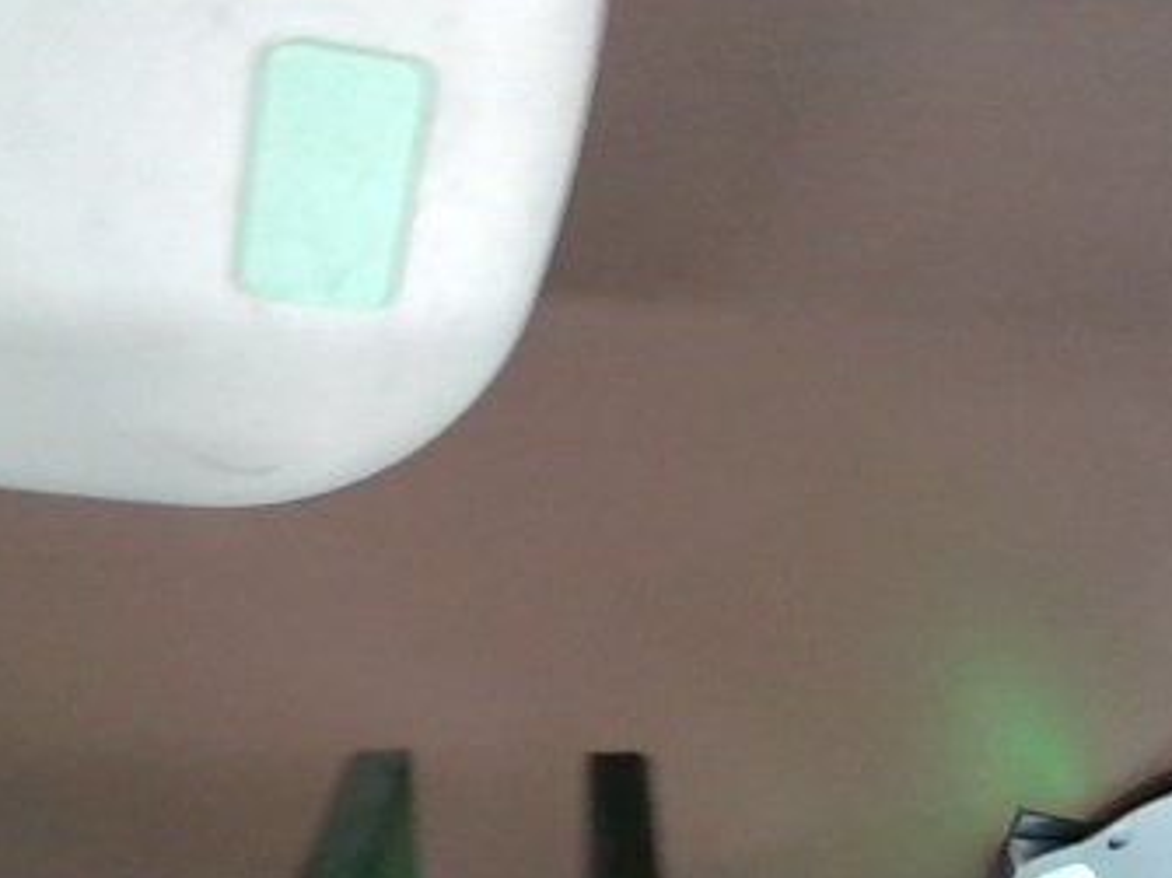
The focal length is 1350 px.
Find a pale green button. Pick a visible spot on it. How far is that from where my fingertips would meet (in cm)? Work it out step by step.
Where the fingertips would meet: at (511, 791), depth ≈ 15.5 cm
Pale green button: at (330, 173), depth ≈ 20.4 cm
Ahead = object depth − fingertip depth = 20.4 − 15.5 = 4.9 cm
Right of the fingertips ≈ -3.0 cm
Down from the fingertips ≈ -7.7 cm
Total distance = √(ahead² + right² + down²) = √(4.9² + (-3.0)² + (-7.7)²) = 9.6 cm
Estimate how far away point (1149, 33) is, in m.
0.399
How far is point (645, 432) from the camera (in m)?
0.464
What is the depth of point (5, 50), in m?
0.191
